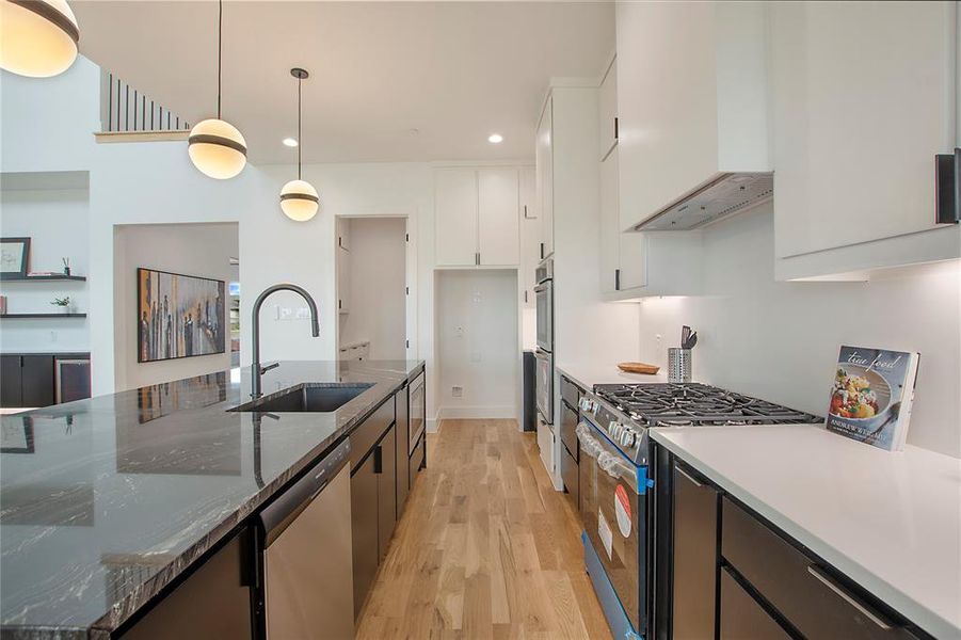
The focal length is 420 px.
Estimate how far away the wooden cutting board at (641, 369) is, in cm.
246.7
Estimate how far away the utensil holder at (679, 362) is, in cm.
213.5
